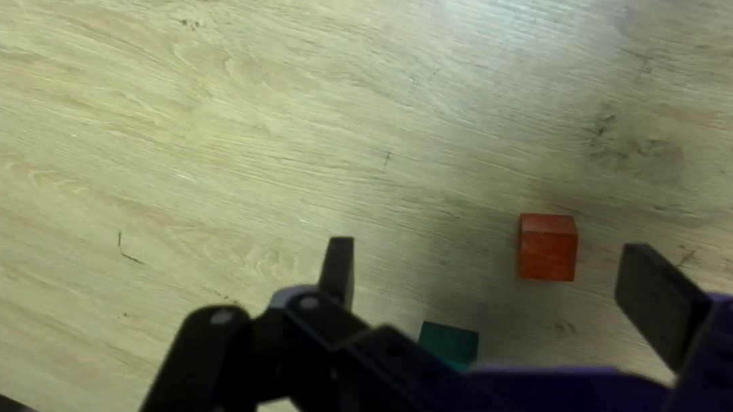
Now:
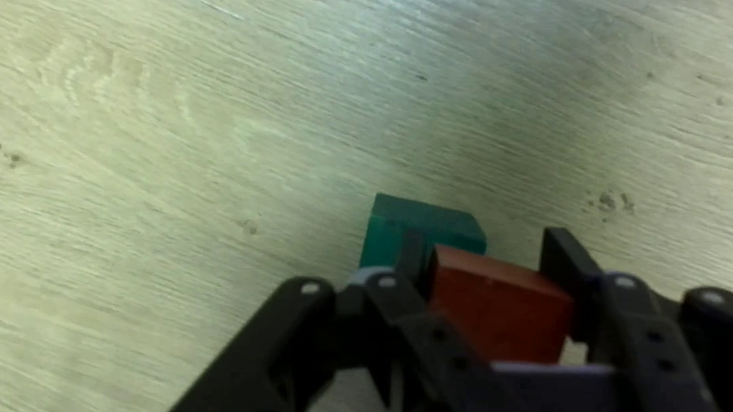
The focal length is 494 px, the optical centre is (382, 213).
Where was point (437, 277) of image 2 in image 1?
moved
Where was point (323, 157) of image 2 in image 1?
[390, 306]
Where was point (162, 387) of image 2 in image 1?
out of view
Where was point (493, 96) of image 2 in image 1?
[483, 274]
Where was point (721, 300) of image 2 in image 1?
on the gripper
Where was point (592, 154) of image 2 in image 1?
[546, 304]
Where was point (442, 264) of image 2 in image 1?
moved
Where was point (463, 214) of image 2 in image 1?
[470, 340]
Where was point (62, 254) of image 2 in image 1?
hidden
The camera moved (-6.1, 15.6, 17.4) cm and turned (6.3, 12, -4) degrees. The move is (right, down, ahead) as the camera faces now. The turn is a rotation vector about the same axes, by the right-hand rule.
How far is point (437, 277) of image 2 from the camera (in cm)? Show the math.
Same point in image 1: it moved, so can't triangulate
Estimated depth ≈ 13.9 cm
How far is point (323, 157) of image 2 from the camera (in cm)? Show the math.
Same point in image 1: (390, 306)
Lens distortion: small
Without the rotation = (390, 306) rotated by (-6.3, -12, 4) degrees = (275, 363)
Shift in y = 363 − 157 = 206 px
Pixels from centre = 363 − 213 = 150 px
Depth = (focal length × move down − pixels from centre × move ahead) / shift = (494 × 15.6 − 150 × 17.4) / 206 = (7706.4 − 2610) / 206 = 5096.4 / 206 = 24.7 cm
